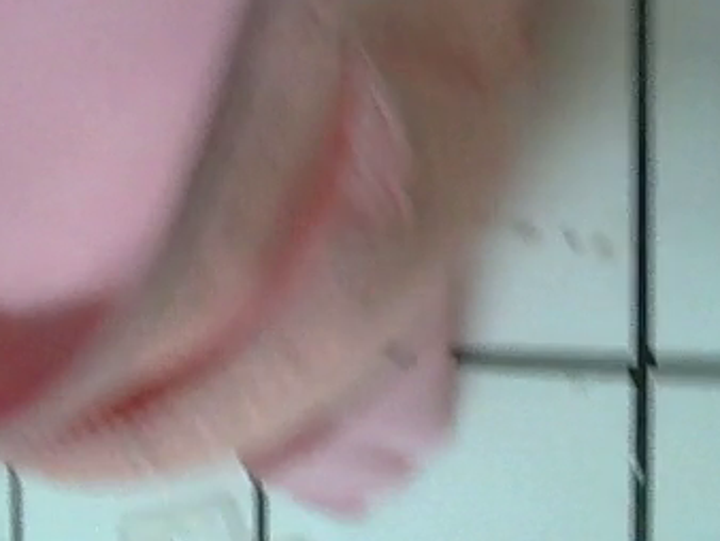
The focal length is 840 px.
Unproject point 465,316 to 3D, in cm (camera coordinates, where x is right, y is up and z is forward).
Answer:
(2.5, -1.1, 19.9)

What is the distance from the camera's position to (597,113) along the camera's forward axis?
0.606 feet

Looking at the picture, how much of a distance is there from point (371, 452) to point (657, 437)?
69mm

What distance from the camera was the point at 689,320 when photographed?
0.176m

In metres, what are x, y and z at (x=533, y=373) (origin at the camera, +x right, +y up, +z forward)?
(0.039, -0.024, 0.191)

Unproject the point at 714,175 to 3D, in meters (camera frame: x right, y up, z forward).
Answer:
(0.072, 0.019, 0.174)

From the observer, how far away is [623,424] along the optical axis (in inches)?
7.16

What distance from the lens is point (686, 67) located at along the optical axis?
0.578 feet

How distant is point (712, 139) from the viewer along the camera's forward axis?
174 mm

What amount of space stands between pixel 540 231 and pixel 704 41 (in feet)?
0.167

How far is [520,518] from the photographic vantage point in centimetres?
19.3

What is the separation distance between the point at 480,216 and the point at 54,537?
0.175m

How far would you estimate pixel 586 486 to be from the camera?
0.186m

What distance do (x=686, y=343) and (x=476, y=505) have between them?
0.201ft

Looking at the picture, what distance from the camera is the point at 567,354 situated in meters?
0.188

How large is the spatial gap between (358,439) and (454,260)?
0.173ft

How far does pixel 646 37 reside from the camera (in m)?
0.180
